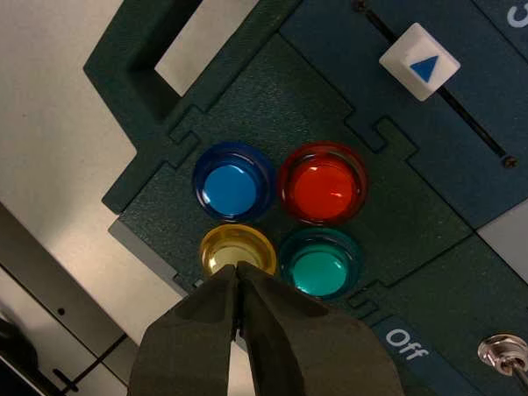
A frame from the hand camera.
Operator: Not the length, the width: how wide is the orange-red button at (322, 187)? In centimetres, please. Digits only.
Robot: 3.1
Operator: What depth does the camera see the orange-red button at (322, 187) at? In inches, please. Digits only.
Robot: 5.2
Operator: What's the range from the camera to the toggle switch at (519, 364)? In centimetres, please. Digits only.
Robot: 14.3
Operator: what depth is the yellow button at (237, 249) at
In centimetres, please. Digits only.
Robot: 15.2
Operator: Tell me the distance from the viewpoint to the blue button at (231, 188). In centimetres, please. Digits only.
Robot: 14.2
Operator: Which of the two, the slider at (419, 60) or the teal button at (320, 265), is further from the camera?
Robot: teal button
